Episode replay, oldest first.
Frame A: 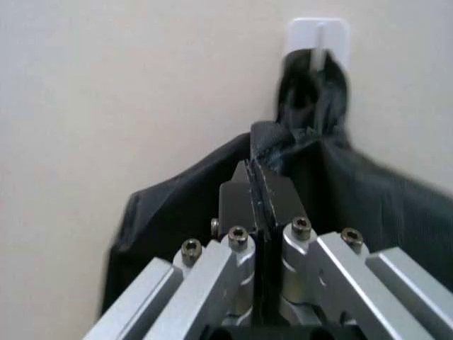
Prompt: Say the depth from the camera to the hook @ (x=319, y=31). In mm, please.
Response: 201

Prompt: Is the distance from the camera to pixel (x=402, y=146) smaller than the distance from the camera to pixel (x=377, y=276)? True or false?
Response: false

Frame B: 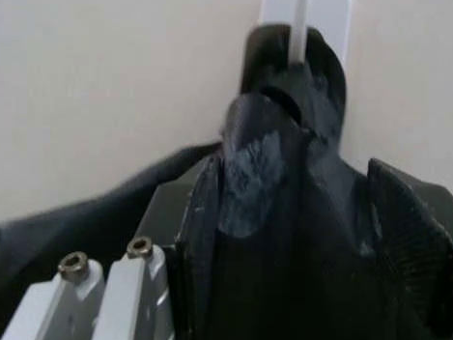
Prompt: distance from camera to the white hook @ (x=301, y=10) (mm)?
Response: 177

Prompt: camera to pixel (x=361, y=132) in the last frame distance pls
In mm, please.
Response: 171

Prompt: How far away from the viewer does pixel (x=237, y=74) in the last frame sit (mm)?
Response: 188

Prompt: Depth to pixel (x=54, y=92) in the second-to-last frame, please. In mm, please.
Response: 267

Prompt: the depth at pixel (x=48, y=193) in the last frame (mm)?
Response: 204

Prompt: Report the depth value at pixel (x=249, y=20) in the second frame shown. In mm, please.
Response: 190

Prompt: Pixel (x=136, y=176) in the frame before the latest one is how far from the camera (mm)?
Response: 231

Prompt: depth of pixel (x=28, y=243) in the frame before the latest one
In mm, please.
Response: 255

